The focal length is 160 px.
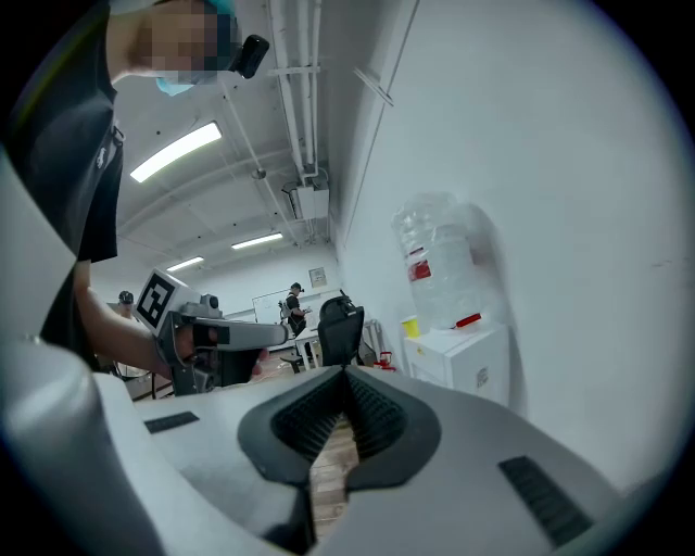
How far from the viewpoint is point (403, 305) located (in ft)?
4.221

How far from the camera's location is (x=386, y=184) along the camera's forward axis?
106.7cm

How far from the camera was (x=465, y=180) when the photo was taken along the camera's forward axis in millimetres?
469

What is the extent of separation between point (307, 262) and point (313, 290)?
864mm

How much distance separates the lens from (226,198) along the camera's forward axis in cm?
251.1

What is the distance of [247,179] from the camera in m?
2.184

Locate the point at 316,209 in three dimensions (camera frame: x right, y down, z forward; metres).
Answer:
(-0.552, -1.409, 2.910)

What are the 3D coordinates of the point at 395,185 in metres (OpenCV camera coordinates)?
(0.329, -0.644, 0.950)

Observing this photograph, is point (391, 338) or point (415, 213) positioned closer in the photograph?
point (415, 213)

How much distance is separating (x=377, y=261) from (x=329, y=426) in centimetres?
165.5

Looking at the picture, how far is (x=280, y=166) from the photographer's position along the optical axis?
7.195ft

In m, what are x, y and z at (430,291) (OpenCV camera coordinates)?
(0.284, 0.028, 0.509)

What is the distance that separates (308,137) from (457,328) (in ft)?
6.721

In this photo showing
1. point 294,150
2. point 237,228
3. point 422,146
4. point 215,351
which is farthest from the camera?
point 237,228

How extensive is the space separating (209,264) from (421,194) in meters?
5.644

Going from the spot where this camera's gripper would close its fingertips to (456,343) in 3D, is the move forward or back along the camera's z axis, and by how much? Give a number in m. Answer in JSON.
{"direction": "forward", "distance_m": 0.308}

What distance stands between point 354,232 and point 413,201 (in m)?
1.828

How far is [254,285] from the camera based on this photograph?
4465mm

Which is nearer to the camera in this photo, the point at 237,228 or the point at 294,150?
the point at 294,150

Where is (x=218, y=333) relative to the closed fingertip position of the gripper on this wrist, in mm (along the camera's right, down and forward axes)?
(-130, 2, 39)

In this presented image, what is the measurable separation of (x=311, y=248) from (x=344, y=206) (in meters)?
2.605

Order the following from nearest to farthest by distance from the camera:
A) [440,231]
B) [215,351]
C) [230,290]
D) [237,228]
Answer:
[215,351]
[440,231]
[237,228]
[230,290]

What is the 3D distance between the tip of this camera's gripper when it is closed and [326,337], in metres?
0.964

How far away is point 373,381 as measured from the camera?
0.281ft

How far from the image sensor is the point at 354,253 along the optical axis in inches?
103.35

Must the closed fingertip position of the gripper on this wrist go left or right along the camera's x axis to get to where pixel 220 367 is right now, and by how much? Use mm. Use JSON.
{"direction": "left", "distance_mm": 159}
